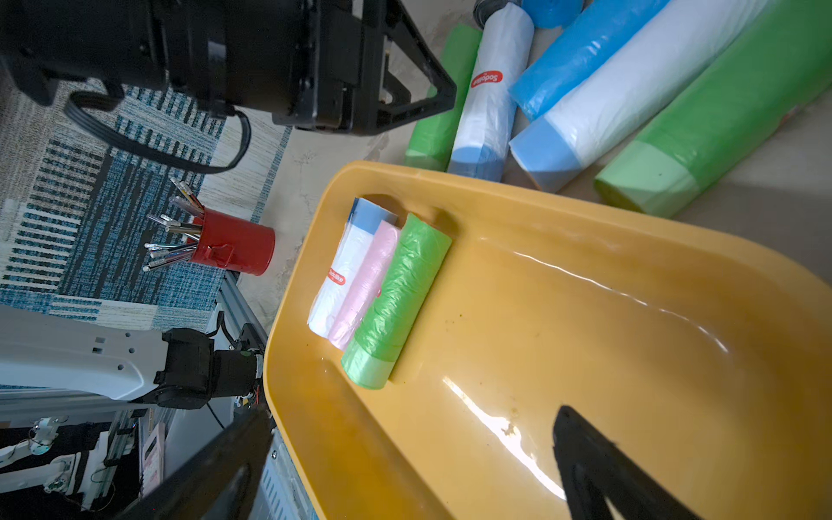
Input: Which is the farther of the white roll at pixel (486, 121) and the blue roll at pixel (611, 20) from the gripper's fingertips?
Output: the blue roll
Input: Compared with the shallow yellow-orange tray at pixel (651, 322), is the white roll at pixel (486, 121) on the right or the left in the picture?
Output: left
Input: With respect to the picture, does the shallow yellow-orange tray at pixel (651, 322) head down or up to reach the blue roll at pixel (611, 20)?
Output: up
